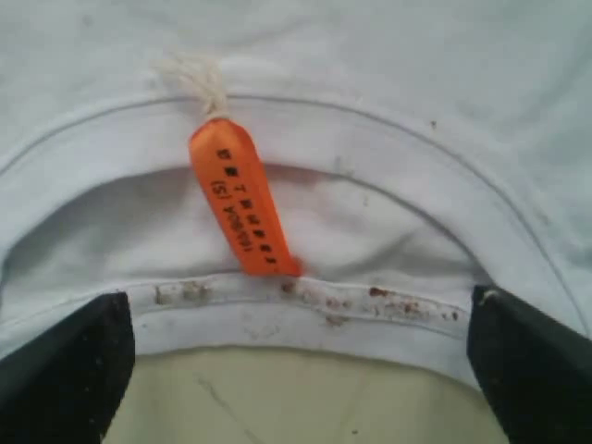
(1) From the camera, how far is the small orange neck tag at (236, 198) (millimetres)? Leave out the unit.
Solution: 119
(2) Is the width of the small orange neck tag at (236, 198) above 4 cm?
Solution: no
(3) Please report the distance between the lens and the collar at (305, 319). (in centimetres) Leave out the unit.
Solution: 14.7
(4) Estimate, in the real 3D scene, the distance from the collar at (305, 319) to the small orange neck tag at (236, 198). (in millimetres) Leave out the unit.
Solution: 51
